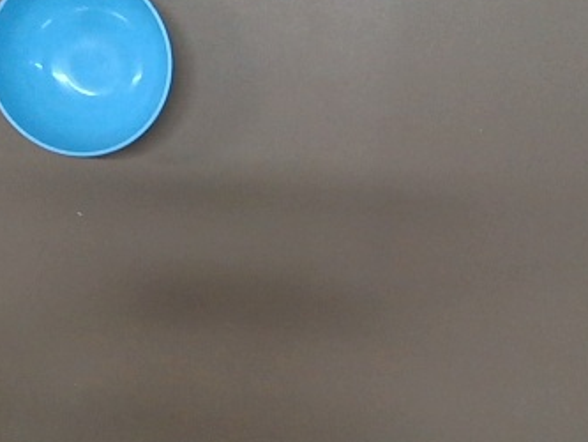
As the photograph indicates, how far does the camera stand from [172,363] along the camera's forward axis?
1.938 ft

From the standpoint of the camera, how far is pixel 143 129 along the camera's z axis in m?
0.50

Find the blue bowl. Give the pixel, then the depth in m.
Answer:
(78,57), 0.517 m

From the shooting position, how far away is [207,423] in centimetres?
60.6

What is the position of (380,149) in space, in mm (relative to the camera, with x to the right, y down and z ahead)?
(69, -58, 555)

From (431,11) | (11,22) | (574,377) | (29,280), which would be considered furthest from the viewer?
(574,377)

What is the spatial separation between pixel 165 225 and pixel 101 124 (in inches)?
3.85

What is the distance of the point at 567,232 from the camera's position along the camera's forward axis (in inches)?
22.74

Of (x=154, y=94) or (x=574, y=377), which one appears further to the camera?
(x=574, y=377)

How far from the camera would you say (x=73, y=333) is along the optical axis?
581 millimetres

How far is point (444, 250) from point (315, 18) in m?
0.22

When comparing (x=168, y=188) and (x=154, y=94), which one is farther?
(x=168, y=188)

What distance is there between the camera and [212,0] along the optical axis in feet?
1.72

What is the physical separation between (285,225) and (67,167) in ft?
0.60

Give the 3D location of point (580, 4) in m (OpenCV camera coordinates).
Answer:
(0.219, -0.167, 0.535)

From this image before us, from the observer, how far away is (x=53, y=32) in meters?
0.51

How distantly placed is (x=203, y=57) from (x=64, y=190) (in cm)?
15.8

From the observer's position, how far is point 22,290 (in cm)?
57.1
